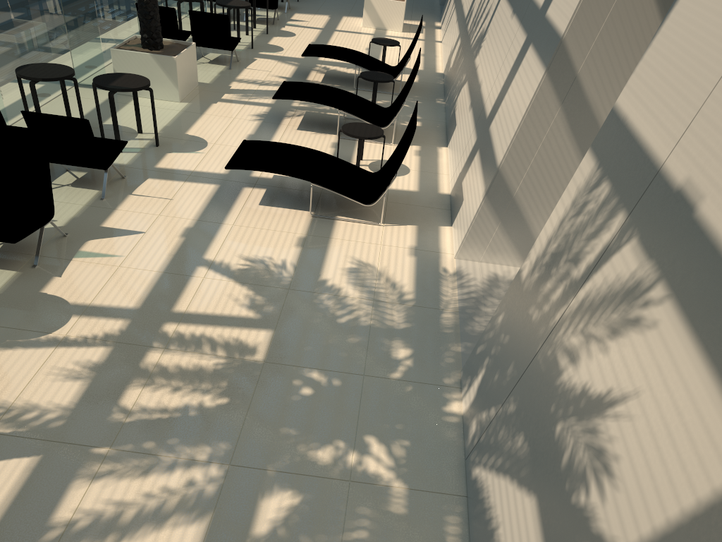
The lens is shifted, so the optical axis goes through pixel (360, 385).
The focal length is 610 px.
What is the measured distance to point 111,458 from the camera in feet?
13.5

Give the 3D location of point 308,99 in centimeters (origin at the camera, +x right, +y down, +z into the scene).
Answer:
(-76, -412, 887)

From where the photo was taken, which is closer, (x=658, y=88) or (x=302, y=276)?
(x=658, y=88)

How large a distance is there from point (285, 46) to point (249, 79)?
265 centimetres

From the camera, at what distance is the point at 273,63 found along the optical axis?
11851 millimetres

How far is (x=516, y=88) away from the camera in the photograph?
6239 millimetres

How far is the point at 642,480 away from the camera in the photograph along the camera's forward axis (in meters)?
2.39

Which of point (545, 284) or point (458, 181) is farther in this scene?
point (458, 181)

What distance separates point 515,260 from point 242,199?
3.24m

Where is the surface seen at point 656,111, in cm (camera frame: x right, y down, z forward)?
(154, -142, 319)

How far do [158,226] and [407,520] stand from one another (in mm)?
4406

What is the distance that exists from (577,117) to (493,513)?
3.97 meters

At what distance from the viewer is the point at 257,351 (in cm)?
511

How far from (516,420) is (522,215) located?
328cm

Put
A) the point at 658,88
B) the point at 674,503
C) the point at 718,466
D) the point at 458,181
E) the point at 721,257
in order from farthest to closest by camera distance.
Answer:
the point at 458,181 → the point at 658,88 → the point at 721,257 → the point at 674,503 → the point at 718,466

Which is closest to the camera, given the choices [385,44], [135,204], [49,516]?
[49,516]

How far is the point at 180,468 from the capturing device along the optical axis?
410cm

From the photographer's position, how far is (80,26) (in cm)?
923

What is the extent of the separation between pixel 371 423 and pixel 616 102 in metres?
2.63

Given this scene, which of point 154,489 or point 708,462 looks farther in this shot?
point 154,489

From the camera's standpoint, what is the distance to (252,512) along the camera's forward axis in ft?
12.7

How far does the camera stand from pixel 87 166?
22.3 ft

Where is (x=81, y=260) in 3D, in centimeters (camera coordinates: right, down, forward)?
(-269, -121, 591)
